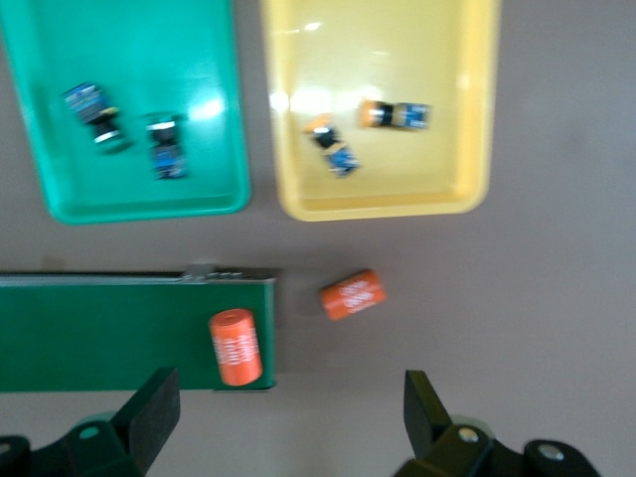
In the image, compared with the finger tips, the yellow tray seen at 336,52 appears higher.
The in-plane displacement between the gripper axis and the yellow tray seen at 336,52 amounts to 3 cm to the right and 25 cm up.
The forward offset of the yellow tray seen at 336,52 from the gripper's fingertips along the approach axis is 34 cm.
